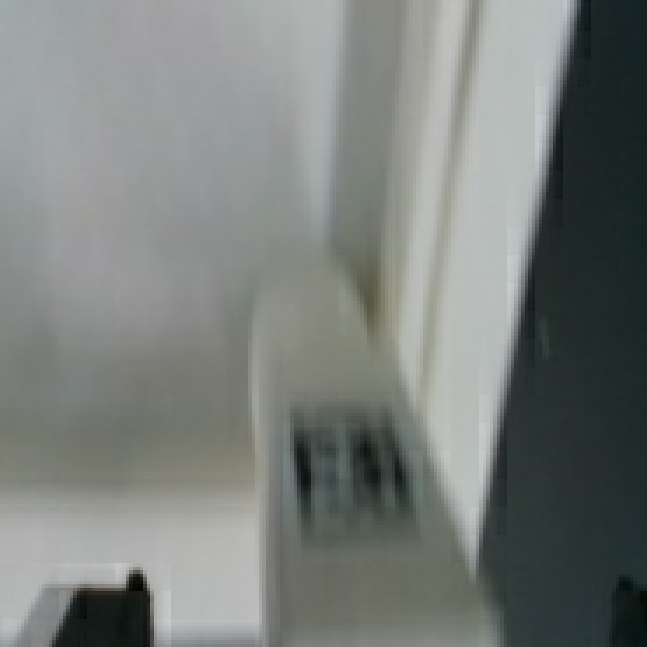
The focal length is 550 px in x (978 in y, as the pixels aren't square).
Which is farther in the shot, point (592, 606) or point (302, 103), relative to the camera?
point (592, 606)

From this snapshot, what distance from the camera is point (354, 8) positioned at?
145 mm

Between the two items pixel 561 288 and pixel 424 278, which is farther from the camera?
pixel 561 288

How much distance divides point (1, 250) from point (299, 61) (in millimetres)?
82

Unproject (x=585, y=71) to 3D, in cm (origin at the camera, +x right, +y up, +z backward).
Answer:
(7.7, 4.2, -16.0)

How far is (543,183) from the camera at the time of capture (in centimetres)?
16.7

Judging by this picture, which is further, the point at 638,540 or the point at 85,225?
the point at 638,540

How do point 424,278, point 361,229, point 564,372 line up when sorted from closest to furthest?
1. point 424,278
2. point 361,229
3. point 564,372

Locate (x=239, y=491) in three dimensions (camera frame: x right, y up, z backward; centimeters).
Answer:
(-2.2, -2.5, -14.8)

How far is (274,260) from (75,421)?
62 millimetres

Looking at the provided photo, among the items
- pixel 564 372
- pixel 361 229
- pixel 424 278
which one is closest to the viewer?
pixel 424 278

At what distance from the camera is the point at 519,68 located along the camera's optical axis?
0.126 meters

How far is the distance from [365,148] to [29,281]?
93 mm

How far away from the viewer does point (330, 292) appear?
0.484ft

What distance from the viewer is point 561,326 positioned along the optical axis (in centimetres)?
18.1

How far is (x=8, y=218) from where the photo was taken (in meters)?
0.146

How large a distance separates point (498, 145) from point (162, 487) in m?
0.098

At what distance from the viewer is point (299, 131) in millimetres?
151

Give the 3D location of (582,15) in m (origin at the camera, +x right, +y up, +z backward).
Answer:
(0.074, 0.049, -0.156)

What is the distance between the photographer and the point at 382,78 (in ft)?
0.493

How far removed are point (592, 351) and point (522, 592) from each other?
59 mm

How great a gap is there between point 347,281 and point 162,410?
0.193 ft

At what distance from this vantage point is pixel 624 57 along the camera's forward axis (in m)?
0.161
